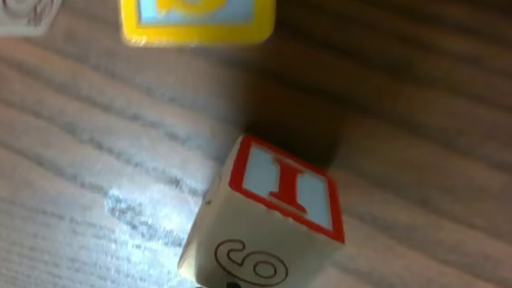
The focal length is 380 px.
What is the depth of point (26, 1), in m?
0.09
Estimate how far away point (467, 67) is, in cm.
9.6
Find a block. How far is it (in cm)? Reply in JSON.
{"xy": [187, 6], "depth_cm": 7.2}
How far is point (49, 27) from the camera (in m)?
0.11
